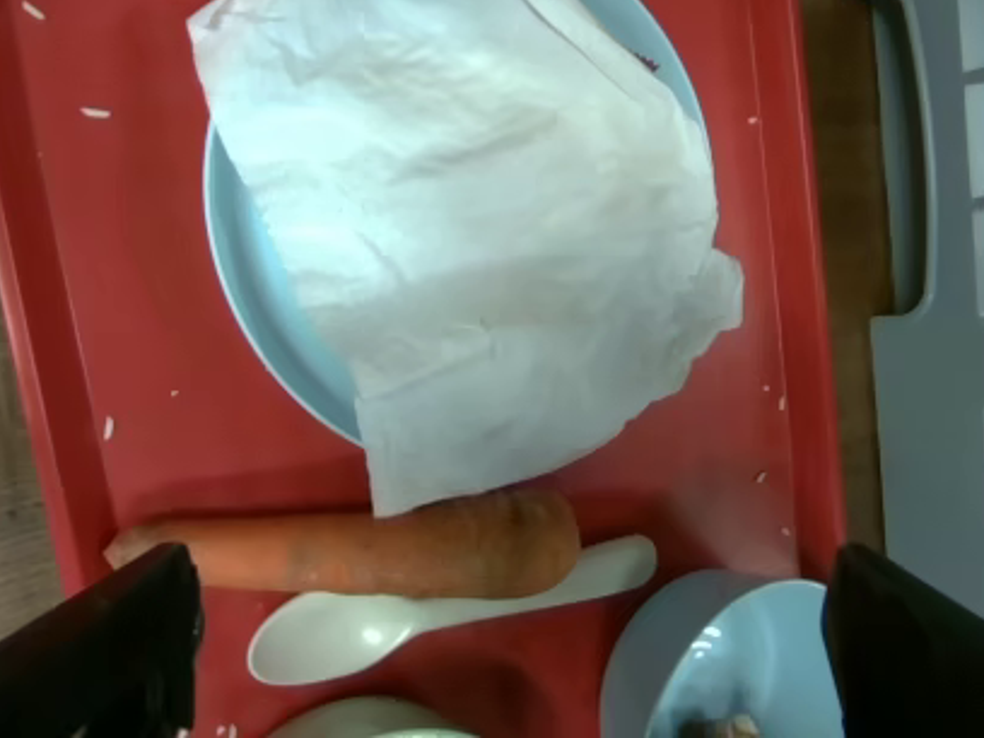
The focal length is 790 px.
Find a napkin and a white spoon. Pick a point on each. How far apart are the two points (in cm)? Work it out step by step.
Napkin: at (466, 148), depth ≈ 23.6 cm
White spoon: at (329, 633), depth ≈ 25.2 cm
Gap in the image plane ≈ 16.0 cm
Depth gap = 25.2 - 23.6 = 1.6 cm
Distance = √(gap in the image plane² + depth gap²) = √(16.0² + 1.6²) = 16.1 cm
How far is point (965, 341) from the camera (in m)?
0.339
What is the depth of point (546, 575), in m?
0.260
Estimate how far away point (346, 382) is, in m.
0.240
